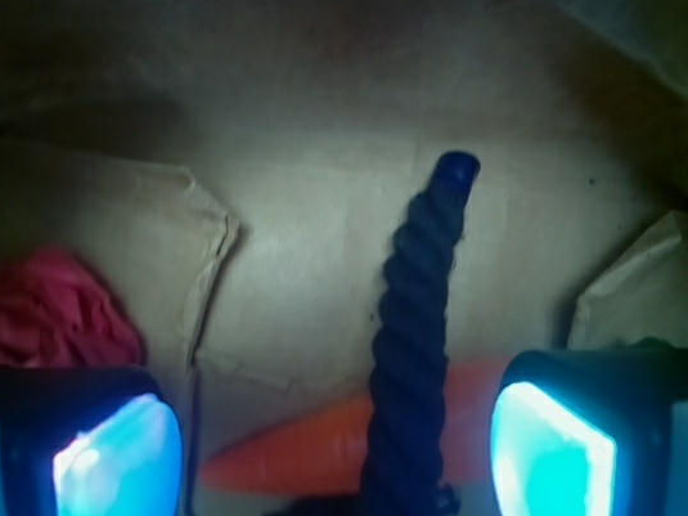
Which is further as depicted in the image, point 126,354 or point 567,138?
point 567,138

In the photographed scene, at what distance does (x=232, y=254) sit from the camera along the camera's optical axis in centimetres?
11.9

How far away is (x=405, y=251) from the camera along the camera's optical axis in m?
0.109

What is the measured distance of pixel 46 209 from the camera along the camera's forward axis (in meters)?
0.113

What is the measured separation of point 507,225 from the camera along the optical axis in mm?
127

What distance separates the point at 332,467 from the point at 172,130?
0.100 meters

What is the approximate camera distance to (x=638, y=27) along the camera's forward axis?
79mm

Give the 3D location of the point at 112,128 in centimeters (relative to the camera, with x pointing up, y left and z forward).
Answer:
(3.7, 6.6, 11.5)

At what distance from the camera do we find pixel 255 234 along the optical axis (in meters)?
0.120

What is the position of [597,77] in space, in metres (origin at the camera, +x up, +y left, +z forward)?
(0.047, -0.067, 0.110)

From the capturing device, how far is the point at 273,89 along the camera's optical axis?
0.378ft

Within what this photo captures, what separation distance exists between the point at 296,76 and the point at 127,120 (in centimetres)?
5.0

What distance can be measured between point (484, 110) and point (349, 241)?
0.176ft

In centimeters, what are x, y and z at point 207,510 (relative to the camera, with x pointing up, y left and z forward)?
(-7.1, 3.8, 11.6)

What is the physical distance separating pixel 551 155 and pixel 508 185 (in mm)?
16

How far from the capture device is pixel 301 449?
106 millimetres

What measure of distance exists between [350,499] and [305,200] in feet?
0.267

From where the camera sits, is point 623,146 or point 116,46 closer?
point 116,46

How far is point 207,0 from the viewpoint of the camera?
0.092m

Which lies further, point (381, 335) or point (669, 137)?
point (669, 137)

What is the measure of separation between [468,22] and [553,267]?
7.4 centimetres
